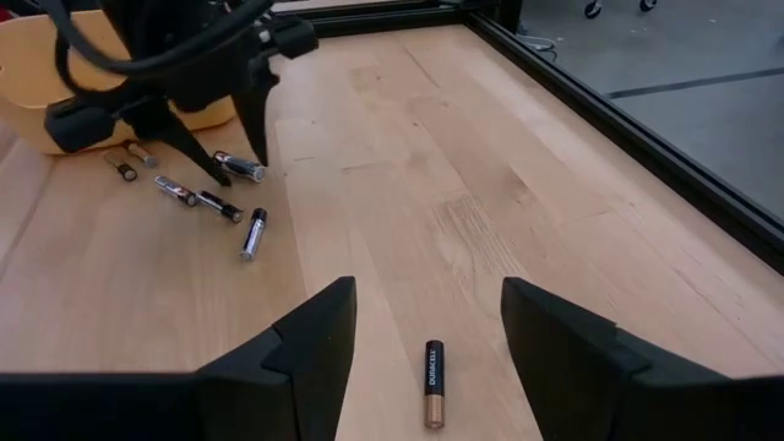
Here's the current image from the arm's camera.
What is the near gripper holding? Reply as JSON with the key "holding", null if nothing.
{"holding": null}
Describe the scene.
A wooden tabletop with a black frame along its edge has several small cylindrical batteries on it. One battery lies apart from the rest near the camera, while the others are grouped at the left by a yellow-orange bin. Another black robot gripper reaches down over that group.
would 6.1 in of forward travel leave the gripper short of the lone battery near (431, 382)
No
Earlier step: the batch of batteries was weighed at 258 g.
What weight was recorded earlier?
The recorded weight was 258 g.
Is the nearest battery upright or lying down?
It is lying down on its side.
